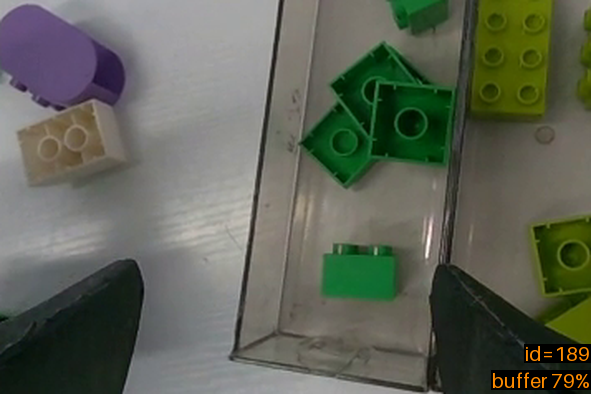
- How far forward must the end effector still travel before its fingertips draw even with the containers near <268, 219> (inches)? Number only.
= 3.8
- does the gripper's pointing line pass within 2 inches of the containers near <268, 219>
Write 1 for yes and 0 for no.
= 0
